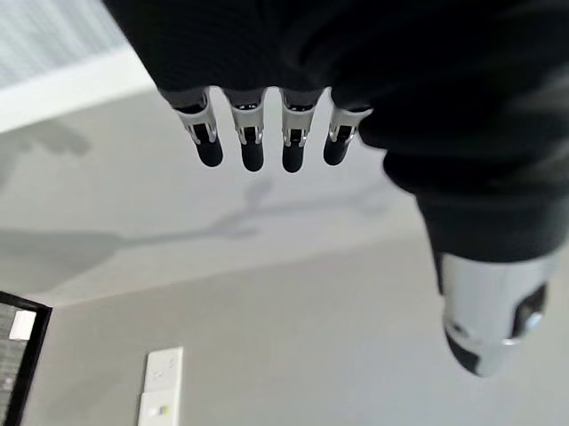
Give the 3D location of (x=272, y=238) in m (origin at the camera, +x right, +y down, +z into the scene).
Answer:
(-0.041, 0.021, 0.631)

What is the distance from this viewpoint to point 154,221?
54.5 centimetres

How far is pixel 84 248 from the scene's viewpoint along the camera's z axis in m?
0.598

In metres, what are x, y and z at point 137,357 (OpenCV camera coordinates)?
(-0.370, 0.310, 0.674)

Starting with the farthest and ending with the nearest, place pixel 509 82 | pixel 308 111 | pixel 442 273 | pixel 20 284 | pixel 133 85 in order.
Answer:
pixel 20 284, pixel 133 85, pixel 308 111, pixel 442 273, pixel 509 82

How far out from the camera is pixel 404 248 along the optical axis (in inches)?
26.55

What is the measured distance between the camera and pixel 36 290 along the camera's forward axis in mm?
740

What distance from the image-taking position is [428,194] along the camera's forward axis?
92 mm

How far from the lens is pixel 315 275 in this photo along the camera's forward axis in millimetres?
696

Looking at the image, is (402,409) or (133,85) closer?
(133,85)

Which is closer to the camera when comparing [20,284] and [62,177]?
[62,177]

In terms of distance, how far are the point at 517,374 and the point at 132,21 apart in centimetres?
72.5

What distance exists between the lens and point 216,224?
0.572 metres

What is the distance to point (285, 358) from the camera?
2.029 feet

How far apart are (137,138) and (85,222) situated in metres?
0.248

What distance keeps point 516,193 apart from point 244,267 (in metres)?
0.687

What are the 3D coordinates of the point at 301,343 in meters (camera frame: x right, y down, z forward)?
(0.025, 0.260, 0.627)

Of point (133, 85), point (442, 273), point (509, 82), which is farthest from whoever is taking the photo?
point (133, 85)

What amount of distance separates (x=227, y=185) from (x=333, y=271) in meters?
0.348

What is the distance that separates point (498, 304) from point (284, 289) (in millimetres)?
605

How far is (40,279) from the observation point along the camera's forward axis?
2.270ft

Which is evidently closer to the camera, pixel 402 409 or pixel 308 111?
pixel 308 111

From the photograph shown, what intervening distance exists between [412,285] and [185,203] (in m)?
0.516
